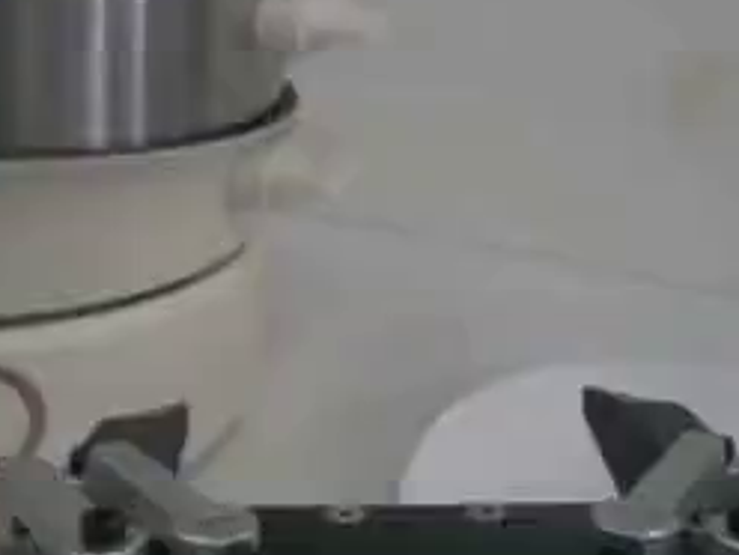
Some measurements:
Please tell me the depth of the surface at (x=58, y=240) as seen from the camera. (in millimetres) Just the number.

322

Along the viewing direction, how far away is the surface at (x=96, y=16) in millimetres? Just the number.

297

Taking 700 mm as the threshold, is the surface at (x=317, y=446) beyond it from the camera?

No

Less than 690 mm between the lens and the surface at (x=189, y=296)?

Yes

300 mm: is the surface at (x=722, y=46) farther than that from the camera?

Yes

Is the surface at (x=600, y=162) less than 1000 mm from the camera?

Yes

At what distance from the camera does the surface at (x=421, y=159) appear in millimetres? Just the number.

706

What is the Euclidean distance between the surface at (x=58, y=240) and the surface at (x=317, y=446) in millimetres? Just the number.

176

